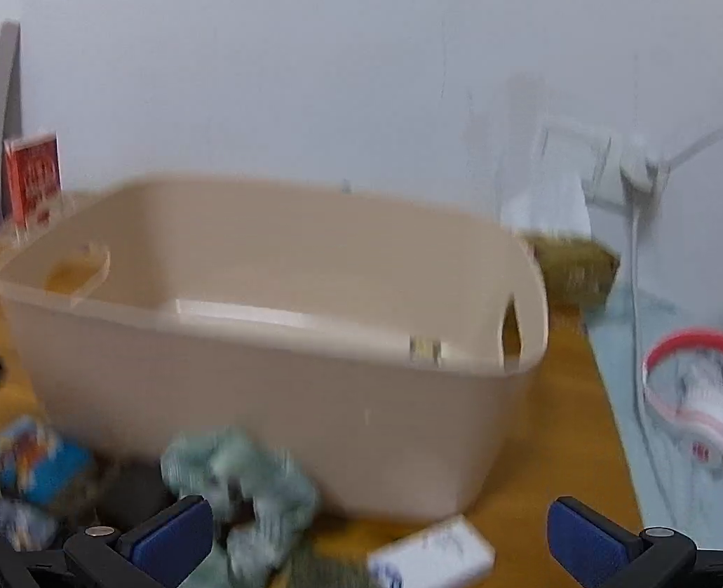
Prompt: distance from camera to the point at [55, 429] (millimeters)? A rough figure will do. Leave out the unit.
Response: 266

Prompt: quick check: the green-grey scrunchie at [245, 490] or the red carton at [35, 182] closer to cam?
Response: green-grey scrunchie

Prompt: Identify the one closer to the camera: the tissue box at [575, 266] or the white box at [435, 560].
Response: white box

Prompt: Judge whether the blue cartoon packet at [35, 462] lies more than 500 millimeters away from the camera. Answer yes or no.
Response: no

